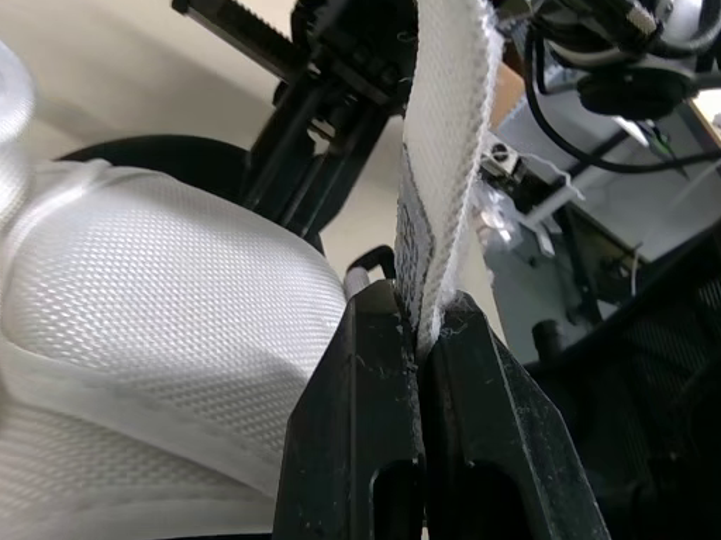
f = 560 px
Q: The spot at pixel <233, 208> — depth? Reply in plain English.
A: The distance from the camera to the spot at pixel <233, 208> is 0.136 meters.
Q: Determine whether the spot at pixel <95, 477> is positioned farther from the camera than the spot at pixel <113, 44>.
A: no
Q: What's the camera's distance to the spot at pixel <249, 214>? Reply in plain English.
A: Looking through the camera, the spot at pixel <249, 214> is about 0.138 meters away.
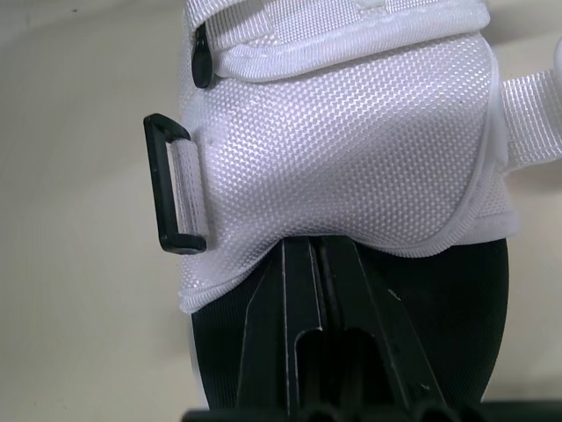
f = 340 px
Q: The spot at pixel <82, 379> — depth? Reply in plain English.
A: The distance from the camera to the spot at pixel <82, 379> is 0.103 meters.
Q: Determine whether the spot at pixel <530, 360> is positioned farther from the camera than the spot at pixel <291, 150>.
A: yes
Q: What's the camera's distance to the spot at pixel <359, 48>? Reply in plain English.
A: Looking through the camera, the spot at pixel <359, 48> is about 0.082 meters away.
